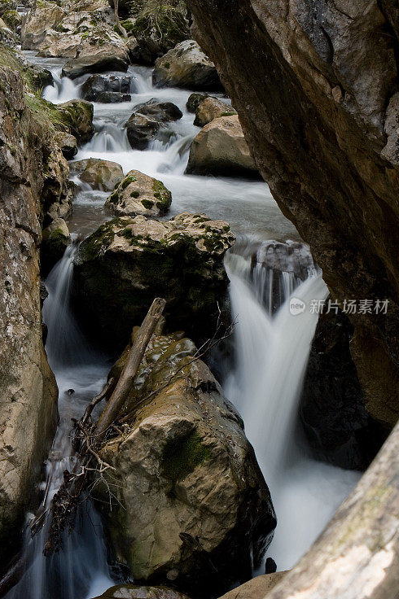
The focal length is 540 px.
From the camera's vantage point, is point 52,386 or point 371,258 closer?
point 371,258

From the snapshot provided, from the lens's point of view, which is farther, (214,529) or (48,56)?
(48,56)

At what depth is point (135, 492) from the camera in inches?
165

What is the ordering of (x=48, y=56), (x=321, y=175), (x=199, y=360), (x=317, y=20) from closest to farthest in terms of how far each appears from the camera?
1. (x=317, y=20)
2. (x=321, y=175)
3. (x=199, y=360)
4. (x=48, y=56)

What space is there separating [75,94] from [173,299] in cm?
1106

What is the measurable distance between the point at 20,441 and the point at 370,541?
3491 millimetres

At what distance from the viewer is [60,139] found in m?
9.93

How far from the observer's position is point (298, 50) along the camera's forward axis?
2.67m

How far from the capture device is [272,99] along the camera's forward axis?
12.5 ft

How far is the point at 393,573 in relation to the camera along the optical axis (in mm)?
1190

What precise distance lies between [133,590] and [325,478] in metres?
2.55

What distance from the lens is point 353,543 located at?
122 centimetres

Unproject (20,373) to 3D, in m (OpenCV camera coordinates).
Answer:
(-1.47, 0.61, 4.42)

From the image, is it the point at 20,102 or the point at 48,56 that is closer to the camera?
the point at 20,102

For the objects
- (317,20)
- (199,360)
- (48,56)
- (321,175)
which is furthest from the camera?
(48,56)

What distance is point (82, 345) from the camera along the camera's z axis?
669 centimetres

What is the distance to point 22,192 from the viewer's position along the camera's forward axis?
16.9 ft

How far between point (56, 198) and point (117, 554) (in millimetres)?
4938

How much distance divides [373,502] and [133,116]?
38.6ft

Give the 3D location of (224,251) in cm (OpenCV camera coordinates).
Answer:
(29, -56, 634)

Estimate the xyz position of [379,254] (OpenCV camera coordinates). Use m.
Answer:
(1.17, -0.29, 3.50)

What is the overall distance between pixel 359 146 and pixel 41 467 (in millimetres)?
3625

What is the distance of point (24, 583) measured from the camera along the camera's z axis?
162 inches
